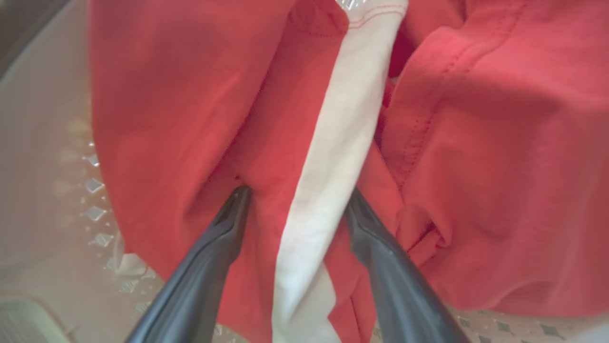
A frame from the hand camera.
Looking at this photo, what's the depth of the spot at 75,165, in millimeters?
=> about 220mm
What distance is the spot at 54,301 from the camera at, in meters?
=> about 0.214m
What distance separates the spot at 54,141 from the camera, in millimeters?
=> about 223mm
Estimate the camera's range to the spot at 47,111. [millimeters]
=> about 225mm
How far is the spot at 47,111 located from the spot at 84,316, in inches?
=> about 8.2in
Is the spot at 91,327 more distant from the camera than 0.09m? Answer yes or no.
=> yes
